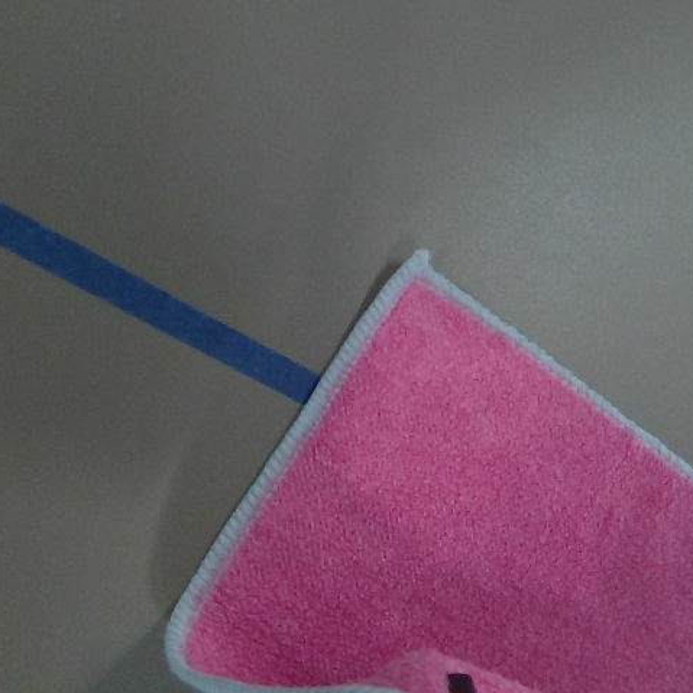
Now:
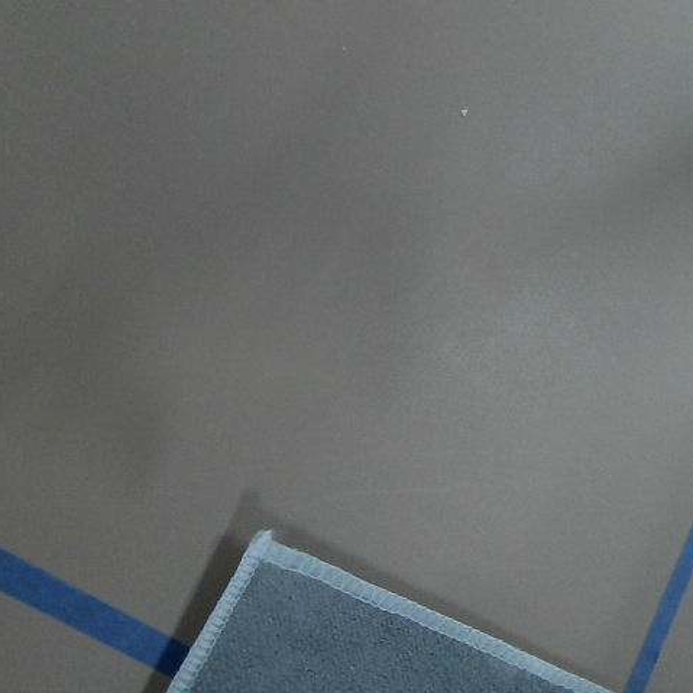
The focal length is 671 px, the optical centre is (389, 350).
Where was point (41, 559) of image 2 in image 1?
[159, 287]
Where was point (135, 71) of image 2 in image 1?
out of view
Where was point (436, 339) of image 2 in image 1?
[533, 68]
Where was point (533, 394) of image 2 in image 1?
[637, 129]
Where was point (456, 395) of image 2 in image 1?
[559, 129]
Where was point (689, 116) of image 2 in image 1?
out of view
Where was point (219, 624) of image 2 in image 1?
[344, 357]
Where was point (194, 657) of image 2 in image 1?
[323, 390]
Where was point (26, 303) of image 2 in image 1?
[111, 19]
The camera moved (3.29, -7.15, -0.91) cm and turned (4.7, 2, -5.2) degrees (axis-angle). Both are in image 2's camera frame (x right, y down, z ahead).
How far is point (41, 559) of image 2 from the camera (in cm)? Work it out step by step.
Match in image 1: (159, 287)
Lens distortion: small
Without the rotation = (159, 287) rotated by (-4.7, -2, 5.2) degrees = (138, 320)
Parallax in y = 320 - 559 = -239 px
Pixels from centre = 320 - 350 = -30 px
Depth = (focal length * move down - pixels from centre * move ahead) / parallax = (671 * (-7.15) - (-30) * (-0.91)) / (-239) = (-4797.65 - 27.3) / (-239) = -4824.95 / (-239) = 20.2 cm
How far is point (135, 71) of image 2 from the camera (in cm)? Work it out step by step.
Match in image 1: out of view, so can't triangulate
Estimated depth: about 22.2 cm
